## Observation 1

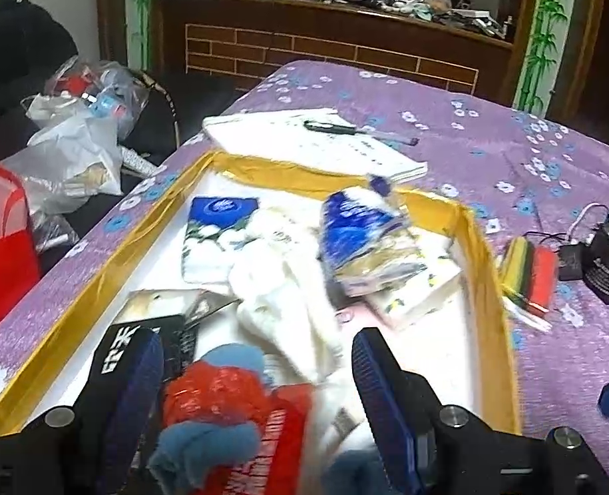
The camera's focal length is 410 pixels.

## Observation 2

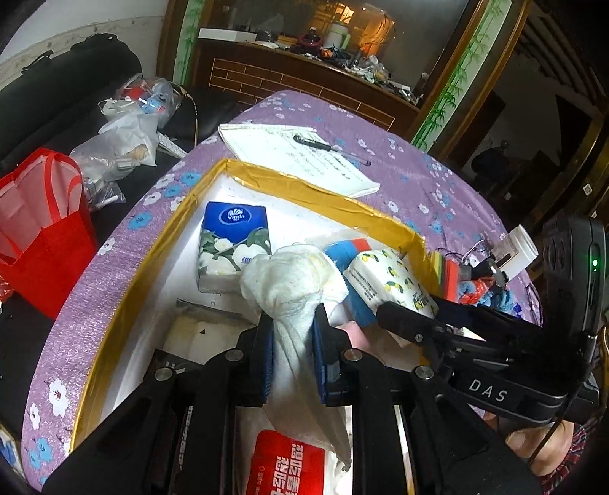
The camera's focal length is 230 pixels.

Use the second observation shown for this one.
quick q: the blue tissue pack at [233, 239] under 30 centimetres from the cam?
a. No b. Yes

b

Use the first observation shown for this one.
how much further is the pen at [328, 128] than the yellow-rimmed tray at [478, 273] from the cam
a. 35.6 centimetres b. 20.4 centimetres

b

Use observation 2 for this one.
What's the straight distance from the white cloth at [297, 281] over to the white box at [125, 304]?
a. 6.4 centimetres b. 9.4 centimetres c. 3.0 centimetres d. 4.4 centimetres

b

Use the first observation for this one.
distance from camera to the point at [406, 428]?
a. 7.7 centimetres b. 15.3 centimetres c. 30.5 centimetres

a

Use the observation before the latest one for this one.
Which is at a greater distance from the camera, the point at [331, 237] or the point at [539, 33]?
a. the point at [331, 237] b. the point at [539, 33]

b

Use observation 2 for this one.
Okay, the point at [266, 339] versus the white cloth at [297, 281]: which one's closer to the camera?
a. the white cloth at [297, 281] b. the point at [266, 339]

b

